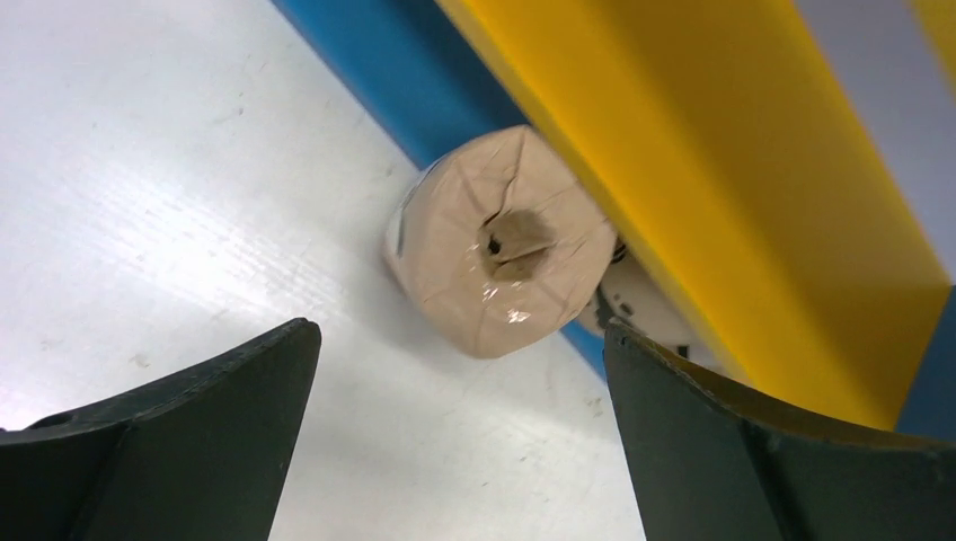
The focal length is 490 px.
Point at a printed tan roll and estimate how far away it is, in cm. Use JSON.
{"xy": [499, 237], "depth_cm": 26.2}
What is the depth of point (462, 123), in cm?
34.1
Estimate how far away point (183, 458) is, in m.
0.082
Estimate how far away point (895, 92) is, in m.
0.433
